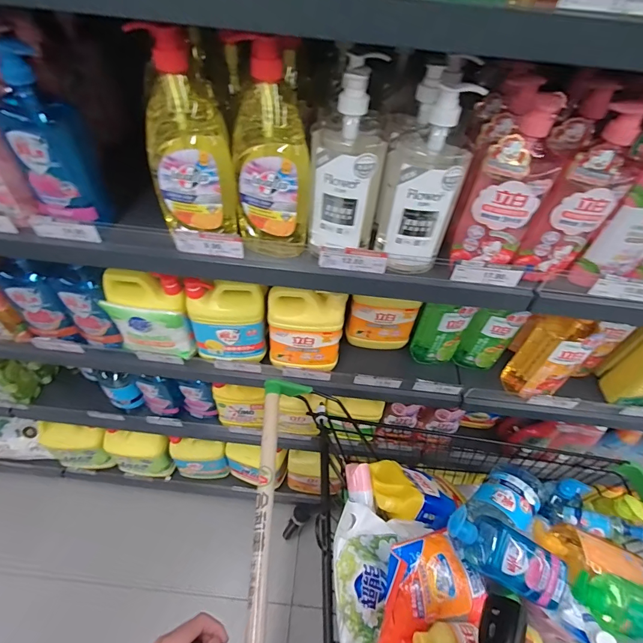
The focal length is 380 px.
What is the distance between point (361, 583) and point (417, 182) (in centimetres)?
62.1

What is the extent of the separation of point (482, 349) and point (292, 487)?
899mm

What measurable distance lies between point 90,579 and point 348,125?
1.859 metres

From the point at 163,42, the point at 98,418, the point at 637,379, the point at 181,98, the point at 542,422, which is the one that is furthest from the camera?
the point at 98,418

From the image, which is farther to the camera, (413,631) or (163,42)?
(413,631)

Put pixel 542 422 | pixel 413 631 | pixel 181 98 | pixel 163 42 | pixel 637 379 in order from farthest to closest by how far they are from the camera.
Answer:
pixel 542 422 → pixel 637 379 → pixel 413 631 → pixel 181 98 → pixel 163 42

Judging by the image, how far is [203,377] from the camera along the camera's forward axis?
0.943 m

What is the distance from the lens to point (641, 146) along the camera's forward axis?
54.6cm

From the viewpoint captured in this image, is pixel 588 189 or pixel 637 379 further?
pixel 637 379

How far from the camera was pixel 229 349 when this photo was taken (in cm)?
81.5

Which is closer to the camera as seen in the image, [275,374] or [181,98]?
[181,98]

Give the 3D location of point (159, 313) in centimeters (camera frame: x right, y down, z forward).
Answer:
(-31.2, -1.3, 73.1)

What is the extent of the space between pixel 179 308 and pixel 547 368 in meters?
0.761

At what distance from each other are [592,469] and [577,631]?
0.386 m

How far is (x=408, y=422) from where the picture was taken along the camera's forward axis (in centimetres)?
101.1

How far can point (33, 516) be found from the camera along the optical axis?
57.78 inches

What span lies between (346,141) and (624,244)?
43.2 centimetres

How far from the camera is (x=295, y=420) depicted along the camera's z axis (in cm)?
102.7

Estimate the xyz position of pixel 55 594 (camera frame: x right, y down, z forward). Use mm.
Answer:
(-1024, 1054, 1394)

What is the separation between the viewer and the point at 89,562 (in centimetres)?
147.2

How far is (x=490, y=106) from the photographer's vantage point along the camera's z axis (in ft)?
1.942

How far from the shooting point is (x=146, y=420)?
1105 millimetres

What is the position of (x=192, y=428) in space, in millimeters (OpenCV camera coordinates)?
(-393, 328, 1136)
